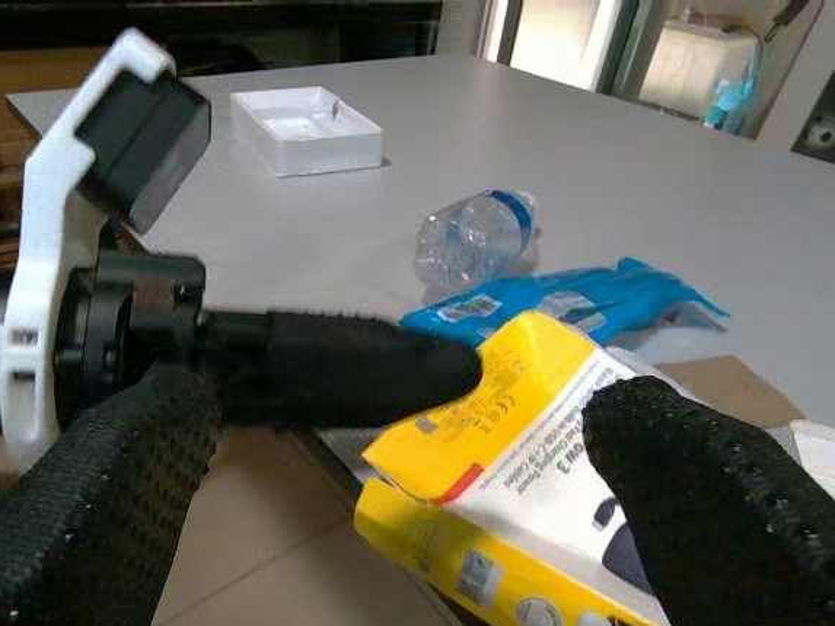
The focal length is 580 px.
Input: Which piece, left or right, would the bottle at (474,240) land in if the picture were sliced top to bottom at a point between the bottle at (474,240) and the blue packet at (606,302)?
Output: left
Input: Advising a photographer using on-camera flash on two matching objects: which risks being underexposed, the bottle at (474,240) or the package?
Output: the bottle
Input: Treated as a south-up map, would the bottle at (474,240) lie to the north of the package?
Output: no
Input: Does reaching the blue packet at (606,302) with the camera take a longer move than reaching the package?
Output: yes
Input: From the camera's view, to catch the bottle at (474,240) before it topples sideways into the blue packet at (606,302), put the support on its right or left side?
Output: right
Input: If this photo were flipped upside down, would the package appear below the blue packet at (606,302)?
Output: no
